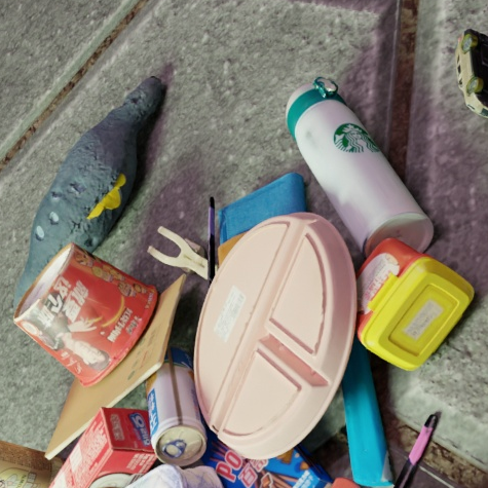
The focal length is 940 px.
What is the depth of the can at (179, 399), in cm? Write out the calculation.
Edge pixels: (167, 350), (190, 465)
Actual size across the view: about 11.6 cm
Size in the image = sqrt((190 - 167)^2 + (465 - 350)^2) = 117 px
Depth = focal length * actual size / size in the image = 940 * 11.6 / 117 = 93.2 cm
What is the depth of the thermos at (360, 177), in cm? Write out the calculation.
Edge pixels: (303, 85), (419, 251)
Actual size across the view: about 19.1 cm
Size in the image = sqrt((419 - 303)^2 + (251 - 85)^2) = 203 px
Depth = focal length * actual size / size in the image = 940 * 19.1 / 203 = 88.4 cm
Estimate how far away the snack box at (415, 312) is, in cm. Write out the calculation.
Edge pixels: (432, 258), (371, 353)
Actual size across the view: about 9.4 cm
Size in the image = sqrt((432 - 371)^2 + (353 - 258)^2) = 113 px
Depth = focal length * actual size / size in the image = 940 * 9.4 / 113 = 78.2 cm
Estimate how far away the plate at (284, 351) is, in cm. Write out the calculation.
Edge pixels: (306, 212), (244, 457)
Actual size across the view: about 22.8 cm
Size in the image = sqrt((306 - 244)^2 + (457 - 212)^2) = 253 px
Depth = focal length * actual size / size in the image = 940 * 22.8 / 253 = 84.7 cm
